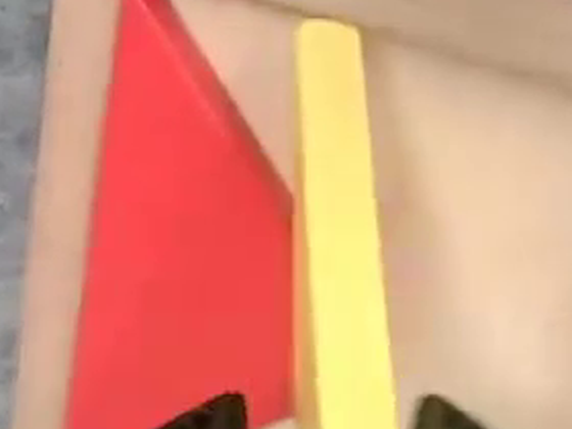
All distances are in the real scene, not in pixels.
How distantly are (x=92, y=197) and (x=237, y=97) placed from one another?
3.0 cm

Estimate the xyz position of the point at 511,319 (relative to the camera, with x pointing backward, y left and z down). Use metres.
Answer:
(-0.159, -0.039, 0.018)

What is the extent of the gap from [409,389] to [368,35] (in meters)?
0.065

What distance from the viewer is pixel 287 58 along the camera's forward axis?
5.72 inches

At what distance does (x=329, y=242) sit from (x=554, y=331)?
0.058m

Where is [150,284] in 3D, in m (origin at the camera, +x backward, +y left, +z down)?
(-0.162, 0.024, 0.012)

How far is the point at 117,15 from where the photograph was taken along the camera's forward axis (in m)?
0.141

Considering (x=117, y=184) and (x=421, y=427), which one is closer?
(x=421, y=427)

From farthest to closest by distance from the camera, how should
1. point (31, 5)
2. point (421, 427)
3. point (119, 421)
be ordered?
1. point (119, 421)
2. point (31, 5)
3. point (421, 427)

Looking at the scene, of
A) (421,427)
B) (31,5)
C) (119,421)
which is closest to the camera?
(421,427)

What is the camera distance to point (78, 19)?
14.2cm

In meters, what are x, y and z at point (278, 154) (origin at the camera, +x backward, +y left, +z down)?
(-0.152, 0.001, -0.010)

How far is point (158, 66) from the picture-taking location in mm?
144

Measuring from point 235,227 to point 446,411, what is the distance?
0.164 feet

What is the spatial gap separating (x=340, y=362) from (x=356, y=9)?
5.4 cm

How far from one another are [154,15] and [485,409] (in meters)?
0.090

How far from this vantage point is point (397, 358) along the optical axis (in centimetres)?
16.5

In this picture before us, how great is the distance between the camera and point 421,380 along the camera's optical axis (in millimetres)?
166

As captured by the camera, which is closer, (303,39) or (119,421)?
(303,39)

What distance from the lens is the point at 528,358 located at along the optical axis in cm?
16.2

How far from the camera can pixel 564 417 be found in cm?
16.6

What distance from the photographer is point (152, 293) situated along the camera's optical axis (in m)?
0.163
